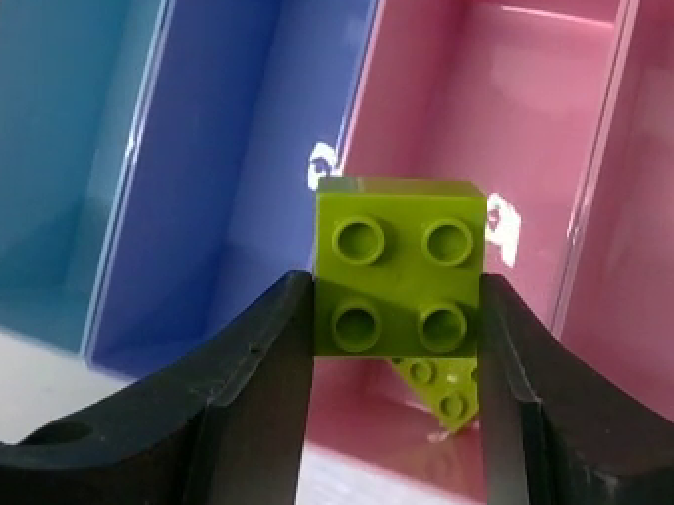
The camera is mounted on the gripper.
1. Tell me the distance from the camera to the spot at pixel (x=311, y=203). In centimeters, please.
31.9 centimeters
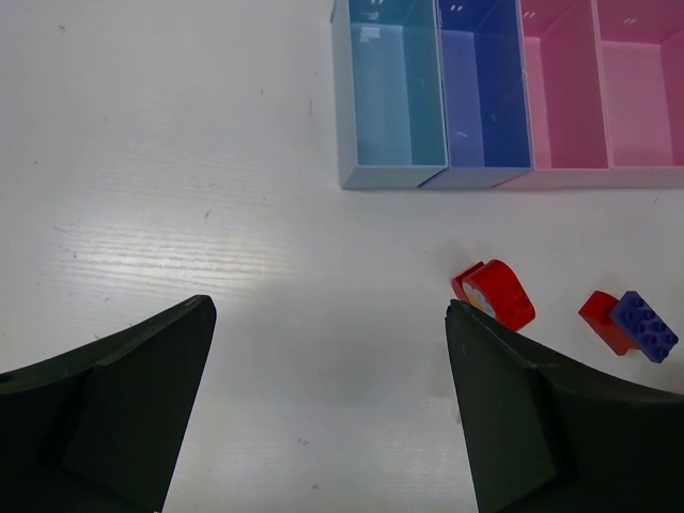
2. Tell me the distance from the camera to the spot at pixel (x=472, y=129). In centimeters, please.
40.9 centimeters
